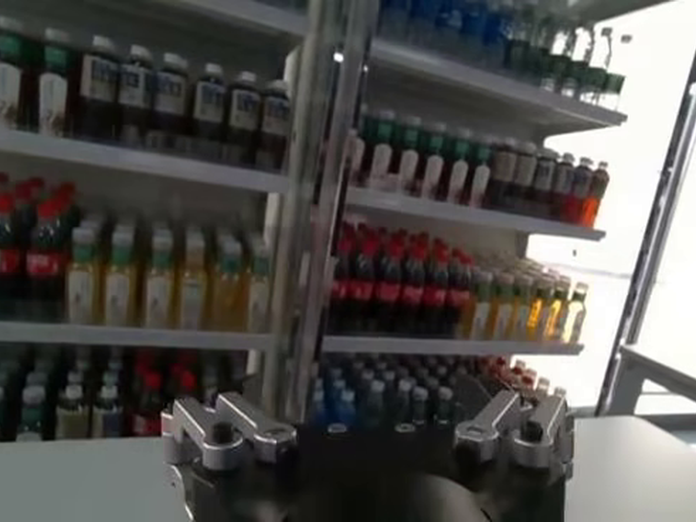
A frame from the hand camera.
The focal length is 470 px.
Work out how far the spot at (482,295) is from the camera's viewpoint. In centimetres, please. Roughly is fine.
129 cm.
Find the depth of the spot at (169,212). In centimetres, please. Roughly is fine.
121 cm.
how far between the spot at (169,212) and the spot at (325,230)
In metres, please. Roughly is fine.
0.50 m.
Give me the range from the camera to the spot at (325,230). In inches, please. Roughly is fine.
37 in.
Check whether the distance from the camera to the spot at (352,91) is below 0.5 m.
No.
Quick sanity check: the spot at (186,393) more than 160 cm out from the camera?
No.
